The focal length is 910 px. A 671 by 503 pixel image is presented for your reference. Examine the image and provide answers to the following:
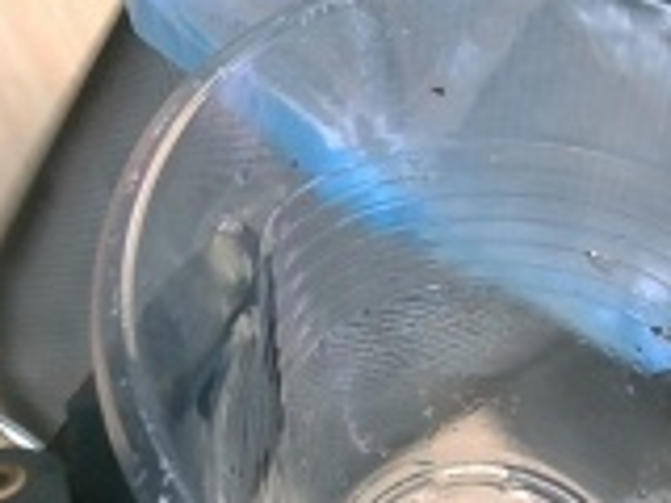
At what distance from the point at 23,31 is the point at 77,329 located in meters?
0.253

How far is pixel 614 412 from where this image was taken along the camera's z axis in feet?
0.472

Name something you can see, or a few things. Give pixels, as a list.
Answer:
- cup (559, 354)

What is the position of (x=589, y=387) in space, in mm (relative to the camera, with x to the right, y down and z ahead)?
(42, 22, 146)

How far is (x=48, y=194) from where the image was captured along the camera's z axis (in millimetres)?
334

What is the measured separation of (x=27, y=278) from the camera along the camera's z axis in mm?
345

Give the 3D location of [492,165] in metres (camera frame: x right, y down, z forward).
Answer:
(0.023, -0.012, 0.128)

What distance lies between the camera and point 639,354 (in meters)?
0.140

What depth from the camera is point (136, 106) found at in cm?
29.3

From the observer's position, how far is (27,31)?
20.38 inches

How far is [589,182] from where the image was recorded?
0.128 meters

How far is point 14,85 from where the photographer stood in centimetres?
48.1

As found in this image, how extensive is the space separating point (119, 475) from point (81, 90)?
0.266 meters
